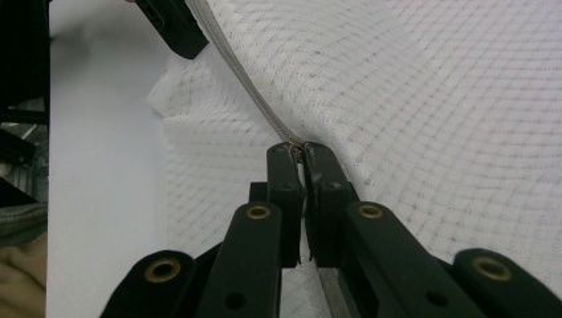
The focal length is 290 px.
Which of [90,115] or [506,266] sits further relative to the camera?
[90,115]

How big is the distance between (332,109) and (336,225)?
42mm

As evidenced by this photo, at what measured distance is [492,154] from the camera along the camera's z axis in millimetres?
126

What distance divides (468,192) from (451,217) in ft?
0.04

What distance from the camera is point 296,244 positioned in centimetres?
7.8

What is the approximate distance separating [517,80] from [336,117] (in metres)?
0.11

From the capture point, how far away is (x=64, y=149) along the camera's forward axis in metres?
0.20

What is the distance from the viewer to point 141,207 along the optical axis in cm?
16.3

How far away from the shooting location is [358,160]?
3.81 inches

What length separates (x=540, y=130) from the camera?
0.12 metres

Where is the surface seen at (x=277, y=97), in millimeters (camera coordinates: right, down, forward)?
(-1, -21, 100)

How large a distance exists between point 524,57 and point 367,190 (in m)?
0.12

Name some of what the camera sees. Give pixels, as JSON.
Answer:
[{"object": "zipper", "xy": [252, 93]}]

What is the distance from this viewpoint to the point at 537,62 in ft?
0.46

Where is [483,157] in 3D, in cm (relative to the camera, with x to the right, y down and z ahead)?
(9.0, -0.1, 12.6)

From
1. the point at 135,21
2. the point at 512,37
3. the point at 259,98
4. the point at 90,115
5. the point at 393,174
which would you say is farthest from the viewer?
the point at 135,21

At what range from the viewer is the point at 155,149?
18.0cm

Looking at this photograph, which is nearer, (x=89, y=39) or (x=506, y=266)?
(x=506, y=266)
